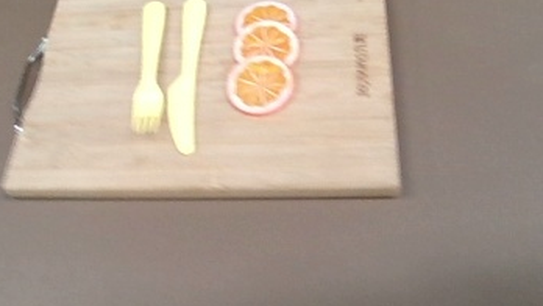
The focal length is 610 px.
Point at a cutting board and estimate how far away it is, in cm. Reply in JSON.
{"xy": [328, 147], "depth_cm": 48.4}
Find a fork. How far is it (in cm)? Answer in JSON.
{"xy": [147, 100], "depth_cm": 53.1}
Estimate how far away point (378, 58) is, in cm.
52.1
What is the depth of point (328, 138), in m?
0.488
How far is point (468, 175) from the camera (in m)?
0.466
